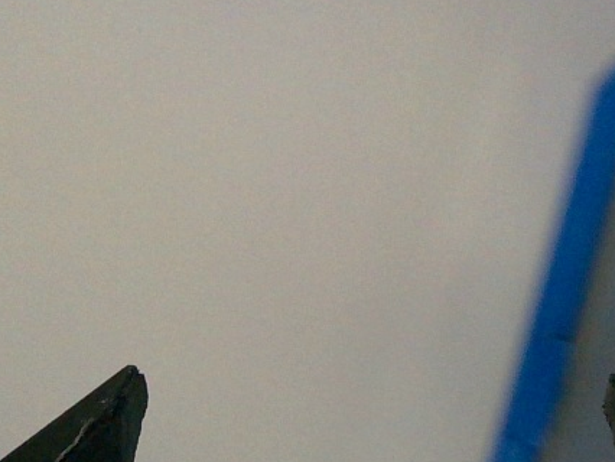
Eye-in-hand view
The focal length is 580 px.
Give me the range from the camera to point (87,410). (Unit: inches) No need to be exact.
3in

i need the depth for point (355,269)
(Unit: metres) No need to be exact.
0.38m

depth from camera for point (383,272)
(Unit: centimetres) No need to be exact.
38cm

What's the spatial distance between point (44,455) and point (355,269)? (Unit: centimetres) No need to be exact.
31cm

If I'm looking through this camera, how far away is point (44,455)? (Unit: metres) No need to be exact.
0.07m

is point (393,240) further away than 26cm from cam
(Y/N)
Y

